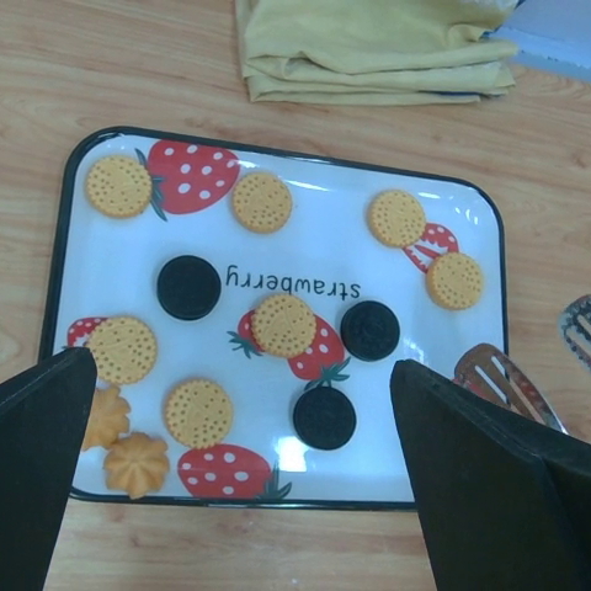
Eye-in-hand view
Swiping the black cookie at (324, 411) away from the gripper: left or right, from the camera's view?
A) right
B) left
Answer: A
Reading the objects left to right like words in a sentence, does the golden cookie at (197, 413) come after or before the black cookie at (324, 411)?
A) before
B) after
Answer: A
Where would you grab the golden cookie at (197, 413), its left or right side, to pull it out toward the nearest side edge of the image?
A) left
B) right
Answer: A
